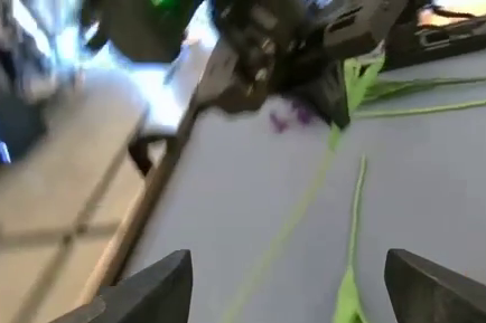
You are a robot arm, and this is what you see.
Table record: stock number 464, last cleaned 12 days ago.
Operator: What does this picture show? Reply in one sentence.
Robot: A close, partly blurred view of a pale grey tabletop with green plant stems on it, a dark robotic gripper or arm above, and a tiled floor off to the left.
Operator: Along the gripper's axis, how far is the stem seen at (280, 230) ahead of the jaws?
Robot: 28.4 centimetres
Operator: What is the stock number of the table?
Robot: The table's stock number is 464.
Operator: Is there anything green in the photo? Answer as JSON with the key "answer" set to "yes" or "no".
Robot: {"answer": "yes"}
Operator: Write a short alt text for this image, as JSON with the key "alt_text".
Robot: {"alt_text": "Green stems on a pale grey table beneath a dark mechanical arm, with a blurry tiled floor to the left"}
